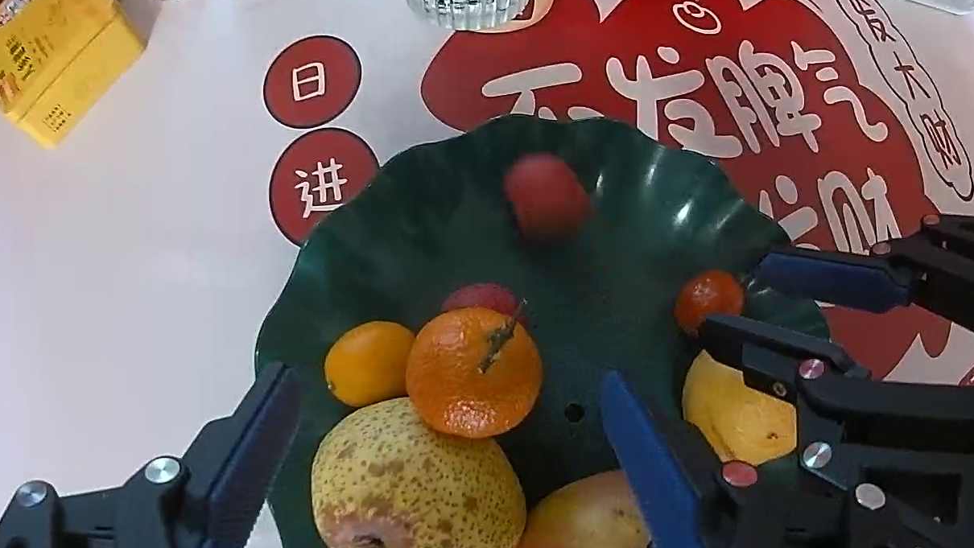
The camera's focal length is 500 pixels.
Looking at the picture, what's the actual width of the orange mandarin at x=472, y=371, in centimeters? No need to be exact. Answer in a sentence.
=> The width across the orange mandarin at x=472, y=371 works out to 4 centimeters.
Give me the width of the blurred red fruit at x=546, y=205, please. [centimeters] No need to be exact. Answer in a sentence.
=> The blurred red fruit at x=546, y=205 is approximately 3 centimeters in width.
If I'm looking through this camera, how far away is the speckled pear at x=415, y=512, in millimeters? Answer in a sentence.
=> The distance from the camera to the speckled pear at x=415, y=512 is 125 millimeters.
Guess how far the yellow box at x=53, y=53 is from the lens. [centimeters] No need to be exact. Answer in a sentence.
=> The distance between the lens and the yellow box at x=53, y=53 is 22 centimeters.
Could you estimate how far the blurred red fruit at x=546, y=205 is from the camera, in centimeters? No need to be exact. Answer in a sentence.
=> Looking through the camera, the blurred red fruit at x=546, y=205 is about 19 centimeters away.
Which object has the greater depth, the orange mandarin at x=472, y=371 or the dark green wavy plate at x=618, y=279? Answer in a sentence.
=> Looking at the orange mandarin at x=472, y=371 and the dark green wavy plate at x=618, y=279, the one further back is the dark green wavy plate.
